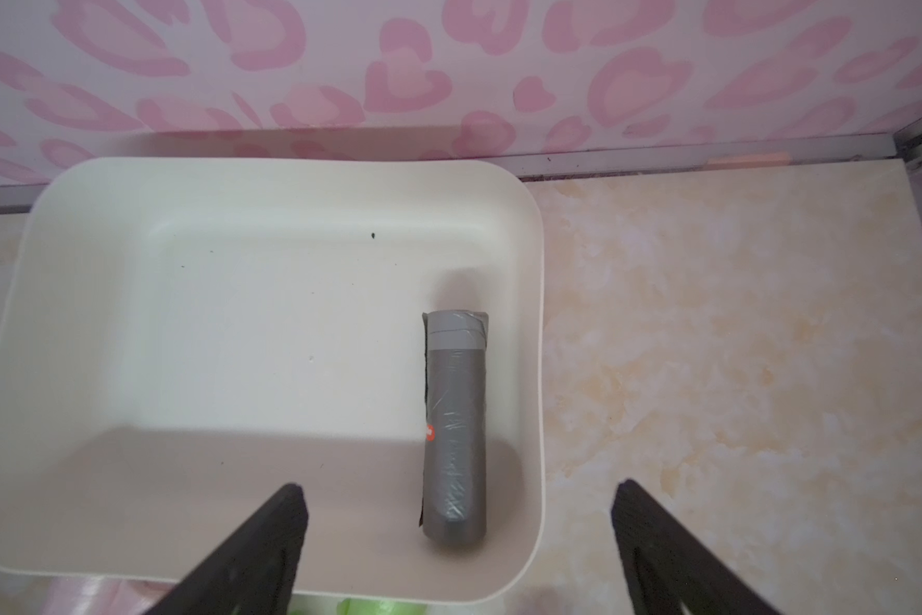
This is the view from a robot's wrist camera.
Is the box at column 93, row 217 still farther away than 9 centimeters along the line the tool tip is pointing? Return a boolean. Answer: True
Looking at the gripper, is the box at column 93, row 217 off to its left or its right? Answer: Left.
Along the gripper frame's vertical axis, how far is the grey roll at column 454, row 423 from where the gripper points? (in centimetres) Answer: Down 9.0 centimeters.
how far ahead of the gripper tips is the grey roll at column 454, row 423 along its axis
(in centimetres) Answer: 12.1 centimeters.
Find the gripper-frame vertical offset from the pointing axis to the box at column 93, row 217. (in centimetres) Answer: Up 2.4 centimeters.
